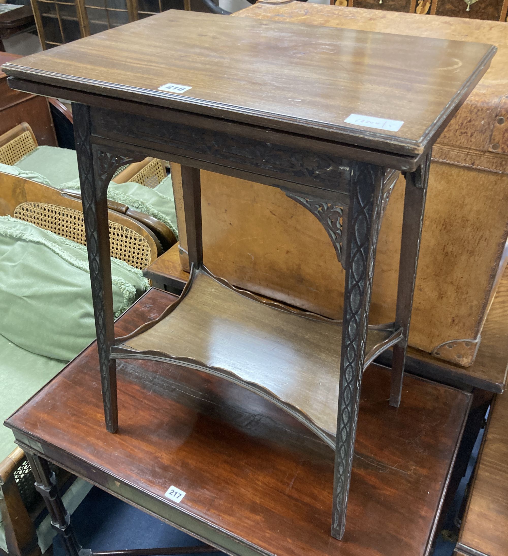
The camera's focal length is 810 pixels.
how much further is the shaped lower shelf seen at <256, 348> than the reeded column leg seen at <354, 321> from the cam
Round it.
0.3 m.
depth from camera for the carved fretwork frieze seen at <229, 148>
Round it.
1.2 m.
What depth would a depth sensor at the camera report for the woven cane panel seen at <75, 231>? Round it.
2.1 m.
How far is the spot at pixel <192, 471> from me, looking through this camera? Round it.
1.4 m.
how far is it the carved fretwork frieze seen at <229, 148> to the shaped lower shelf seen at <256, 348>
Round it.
0.4 m.
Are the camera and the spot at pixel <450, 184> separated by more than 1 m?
Yes.
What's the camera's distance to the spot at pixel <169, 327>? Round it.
1.5 m.
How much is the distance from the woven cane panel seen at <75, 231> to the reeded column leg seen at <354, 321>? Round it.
1.1 m.
